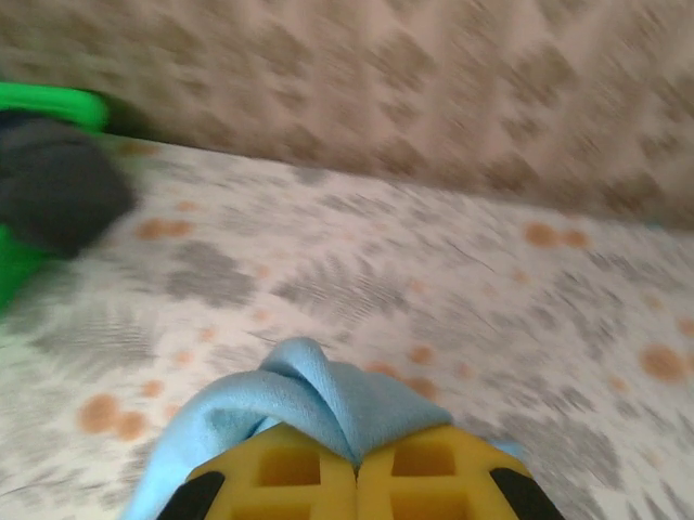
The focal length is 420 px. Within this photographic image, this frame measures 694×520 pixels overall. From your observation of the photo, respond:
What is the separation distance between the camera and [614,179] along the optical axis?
1.611 feet

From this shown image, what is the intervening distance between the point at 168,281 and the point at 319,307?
0.626ft

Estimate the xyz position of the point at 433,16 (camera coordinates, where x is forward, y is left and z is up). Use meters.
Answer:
(0.401, -0.079, 0.232)

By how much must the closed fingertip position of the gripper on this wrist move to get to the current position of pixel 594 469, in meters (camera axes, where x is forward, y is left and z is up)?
(0.277, -0.215, -0.150)

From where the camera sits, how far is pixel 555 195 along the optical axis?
0.537m

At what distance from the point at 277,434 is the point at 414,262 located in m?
0.434

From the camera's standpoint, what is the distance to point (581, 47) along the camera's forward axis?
1.255ft

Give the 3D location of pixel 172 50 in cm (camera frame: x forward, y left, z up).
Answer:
(52.8, 22.3, 26.4)

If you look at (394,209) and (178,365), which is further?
(394,209)

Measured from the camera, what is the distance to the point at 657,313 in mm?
440

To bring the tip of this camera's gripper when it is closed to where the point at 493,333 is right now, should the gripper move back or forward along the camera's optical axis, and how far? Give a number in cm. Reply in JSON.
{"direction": "forward", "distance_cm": 35.1}

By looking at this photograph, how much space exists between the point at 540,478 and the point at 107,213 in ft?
1.892

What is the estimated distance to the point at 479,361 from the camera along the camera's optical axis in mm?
430

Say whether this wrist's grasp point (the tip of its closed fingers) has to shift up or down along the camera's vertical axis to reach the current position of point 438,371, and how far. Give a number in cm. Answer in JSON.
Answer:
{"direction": "down", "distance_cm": 7.7}

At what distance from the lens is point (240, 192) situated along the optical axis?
58.0cm

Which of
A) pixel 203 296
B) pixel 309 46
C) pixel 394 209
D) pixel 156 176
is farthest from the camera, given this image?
pixel 156 176

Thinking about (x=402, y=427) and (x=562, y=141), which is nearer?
(x=402, y=427)

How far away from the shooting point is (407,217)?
534 mm

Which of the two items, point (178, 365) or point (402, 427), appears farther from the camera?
point (178, 365)

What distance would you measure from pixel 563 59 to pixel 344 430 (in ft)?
1.442

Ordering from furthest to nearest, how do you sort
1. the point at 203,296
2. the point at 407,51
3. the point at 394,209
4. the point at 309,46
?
1. the point at 394,209
2. the point at 203,296
3. the point at 309,46
4. the point at 407,51

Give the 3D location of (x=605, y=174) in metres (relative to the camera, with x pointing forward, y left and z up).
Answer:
(0.490, -0.299, 0.099)

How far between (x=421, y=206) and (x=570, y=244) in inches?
7.16

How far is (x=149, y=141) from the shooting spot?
25.73 inches

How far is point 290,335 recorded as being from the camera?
46.2 centimetres

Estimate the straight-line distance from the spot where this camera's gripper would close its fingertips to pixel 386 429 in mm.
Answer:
19

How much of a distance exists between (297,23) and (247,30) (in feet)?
0.214
